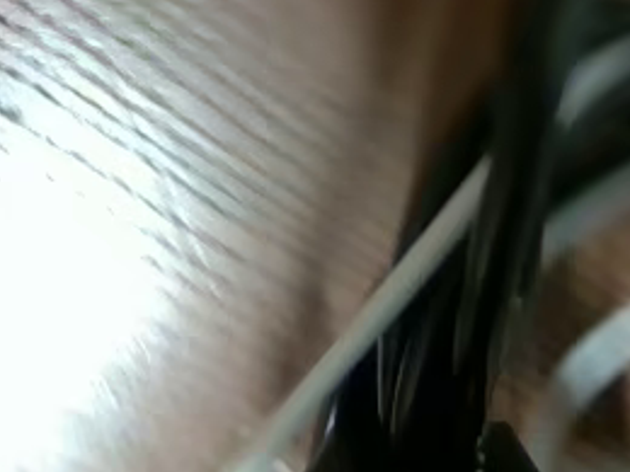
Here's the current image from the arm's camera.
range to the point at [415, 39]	11.1 centimetres
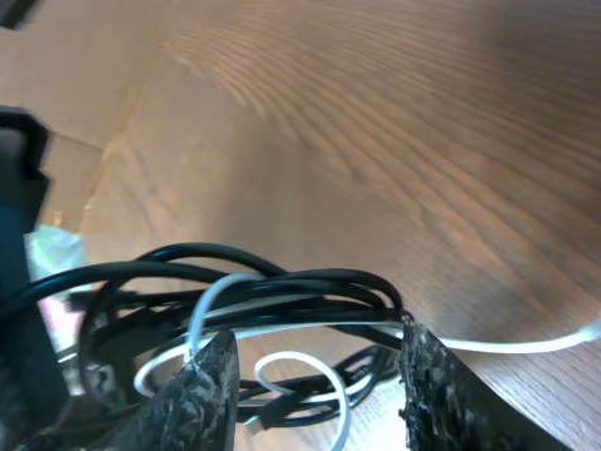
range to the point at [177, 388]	7.0 centimetres
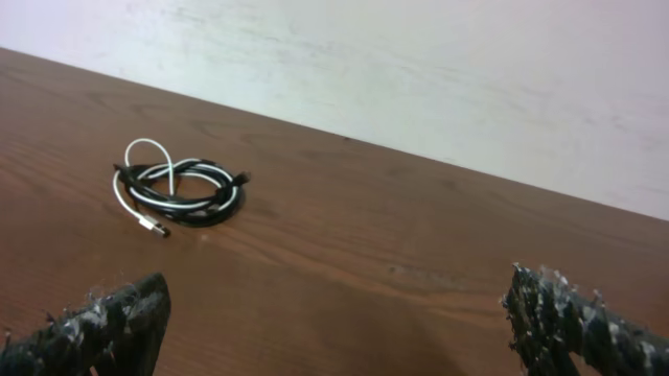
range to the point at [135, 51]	63.5 centimetres
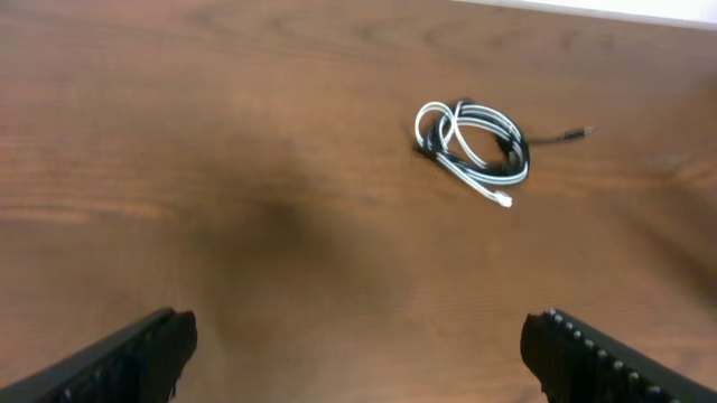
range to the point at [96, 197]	29.6 centimetres
